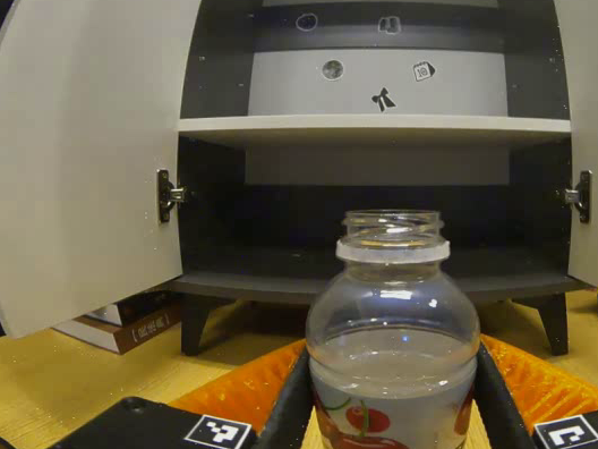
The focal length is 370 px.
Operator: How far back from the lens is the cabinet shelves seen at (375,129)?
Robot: 35.6 centimeters.
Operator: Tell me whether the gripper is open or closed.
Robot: The gripper is closed around a bottle, with its fingers held apart by the bottle's width.
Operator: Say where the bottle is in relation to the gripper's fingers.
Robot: The bottle is between the gripper's fingers.
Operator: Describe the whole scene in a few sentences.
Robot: A clear bottle with no cap and a fruit-patterned label is in the foreground, with dark gripper parts on both sides of it. Behind it is a dark cabinet with its pale doors open and a light-edged shelf inside. The cabinet stands on short legs on a light wood-coloured surface, with some books lying near its left side.
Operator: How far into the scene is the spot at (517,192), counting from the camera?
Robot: 49.4 centimeters.
